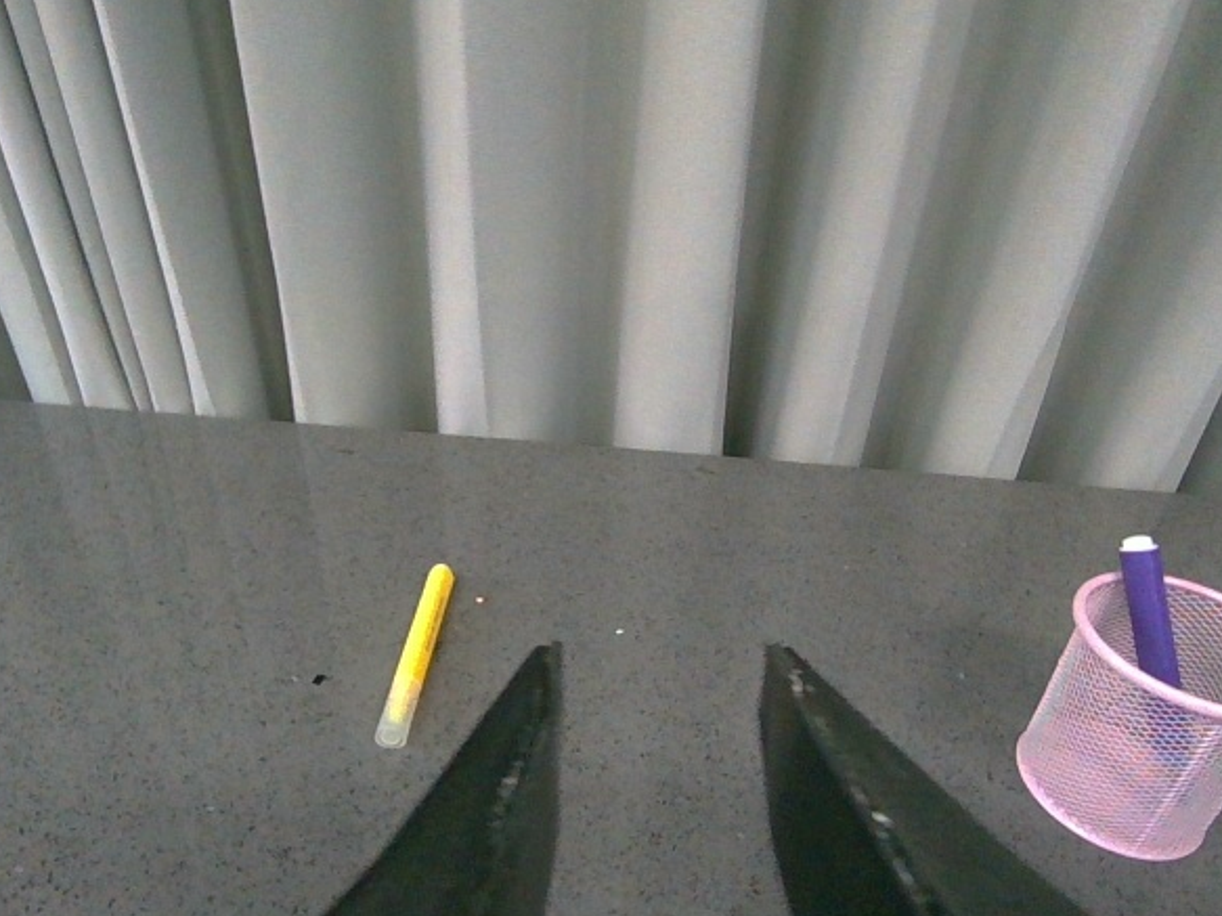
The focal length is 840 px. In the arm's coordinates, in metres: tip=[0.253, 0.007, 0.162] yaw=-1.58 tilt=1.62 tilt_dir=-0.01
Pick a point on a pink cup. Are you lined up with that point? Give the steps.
Pink cup: at (1141, 724)
Spot straight below the gripper: below the picture
Error right in the picture ≈ 0.225 m
Error up in the picture ≈ 0.177 m
Picture right, in the arm's axes = (cos(yaw), sin(yaw)) = (cos(-1.58), sin(-1.58)) = (-0.009, -1.000)
Picture up, in the arm's axes = (-sin(yaw), cos(yaw)) = (1.000, -0.009)
Move = error right * picture right + error up * picture up = 0.225 * (-0.009, -1.000) + 0.177 * (1.000, -0.009) = (0.175, -0.227) m
Target = tip + move = (0.253, 0.007) + (0.175, -0.227) = (0.428, -0.220) m
Distance to move = sqrt(0.175^2 + (-0.227)^2) = 0.287 m
Lined up (within 0.02 m)? 0.287 >= 0.02, so no
